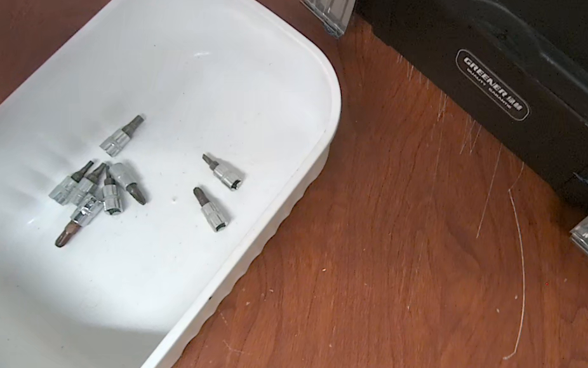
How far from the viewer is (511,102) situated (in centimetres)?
25.7

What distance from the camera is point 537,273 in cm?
27.2

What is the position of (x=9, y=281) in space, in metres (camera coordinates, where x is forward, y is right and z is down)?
(0.320, -0.178, 0.061)

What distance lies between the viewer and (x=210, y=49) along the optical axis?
0.36 meters

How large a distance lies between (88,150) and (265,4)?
171 mm

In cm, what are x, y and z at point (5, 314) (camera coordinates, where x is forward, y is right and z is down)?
(30.1, -17.1, 7.6)

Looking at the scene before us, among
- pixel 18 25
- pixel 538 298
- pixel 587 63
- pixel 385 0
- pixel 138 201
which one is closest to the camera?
pixel 587 63

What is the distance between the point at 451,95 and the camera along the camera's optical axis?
0.31m

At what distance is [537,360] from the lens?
25.4cm

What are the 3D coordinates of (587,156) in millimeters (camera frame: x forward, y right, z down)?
(229, 176, -17)

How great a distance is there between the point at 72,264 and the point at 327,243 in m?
0.17

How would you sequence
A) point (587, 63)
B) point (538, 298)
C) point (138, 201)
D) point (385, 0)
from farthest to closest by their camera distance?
point (138, 201), point (385, 0), point (538, 298), point (587, 63)

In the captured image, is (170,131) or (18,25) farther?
(18,25)

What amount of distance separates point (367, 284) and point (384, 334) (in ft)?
0.11

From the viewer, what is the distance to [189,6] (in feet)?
1.11

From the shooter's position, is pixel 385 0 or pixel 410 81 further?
pixel 410 81

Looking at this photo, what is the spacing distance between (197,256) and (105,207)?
69mm

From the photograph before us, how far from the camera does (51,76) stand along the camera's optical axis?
0.31m

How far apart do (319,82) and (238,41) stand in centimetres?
8.6

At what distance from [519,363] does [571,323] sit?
0.154 feet

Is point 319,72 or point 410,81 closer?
point 319,72

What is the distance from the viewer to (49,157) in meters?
0.33

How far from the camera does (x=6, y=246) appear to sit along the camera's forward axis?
32.7cm
